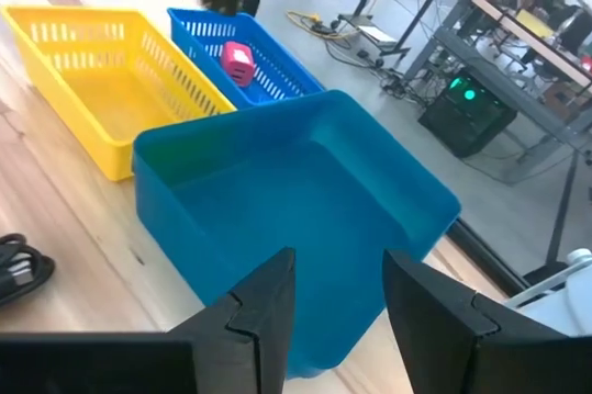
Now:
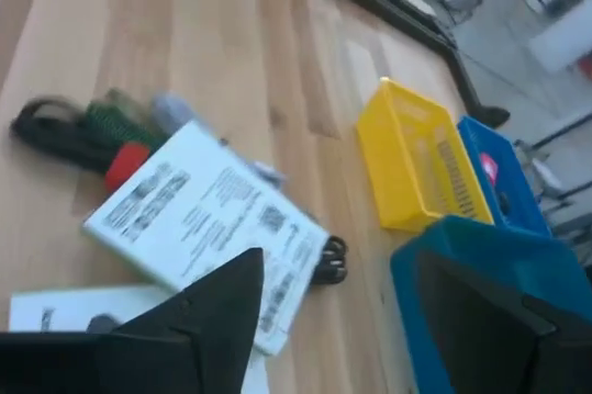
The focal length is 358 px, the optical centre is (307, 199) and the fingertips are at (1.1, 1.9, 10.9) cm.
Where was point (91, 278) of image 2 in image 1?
out of view
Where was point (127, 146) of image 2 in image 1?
out of view
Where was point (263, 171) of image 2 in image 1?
out of view
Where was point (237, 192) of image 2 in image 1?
out of view
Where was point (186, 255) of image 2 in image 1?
out of view
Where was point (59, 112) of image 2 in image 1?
out of view
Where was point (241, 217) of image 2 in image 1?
out of view
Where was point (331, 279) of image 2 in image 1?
[19, 289]
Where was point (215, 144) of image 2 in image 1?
out of view
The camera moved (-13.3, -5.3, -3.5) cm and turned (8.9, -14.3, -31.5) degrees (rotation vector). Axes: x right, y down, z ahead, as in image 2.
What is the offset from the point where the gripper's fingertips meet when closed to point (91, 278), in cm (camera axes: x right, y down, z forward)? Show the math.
Match in image 1: out of view, so can't triangulate
Depth by eye ≈ 18.5 cm
Right of the camera = (x - centre x) × depth / focal length = (91 - 307) × 18.5 / 358 = -11.2 cm
Down from the camera = (y - centre y) × depth / focal length = (278 - 199) × 18.5 / 358 = 4.1 cm
From the fingertips = (right, down, depth) - fingertips = (-11.2, 4.1, 18.5) - (1.1, 1.9, 10.9) = (-12.3, 2.2, 7.6) cm
If I closed now, would that point be between the fingertips? no
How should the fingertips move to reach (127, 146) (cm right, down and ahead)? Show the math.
Match in image 1: out of view, so can't triangulate
Depth by eye ≈ 19.9 cm
Right of the camera = (x - centre x) × depth / focal length = (127 - 307) × 19.9 / 358 = -10.0 cm
Down from the camera = (y - centre y) × depth / focal length = (146 - 199) × 19.9 / 358 = -2.9 cm
From the fingertips = (right, down, depth) - fingertips = (-10.0, -2.9, 19.9) - (1.1, 1.9, 10.9) = (-11.1, -4.8, 9.0) cm
If I closed now, would that point be between the fingertips? no
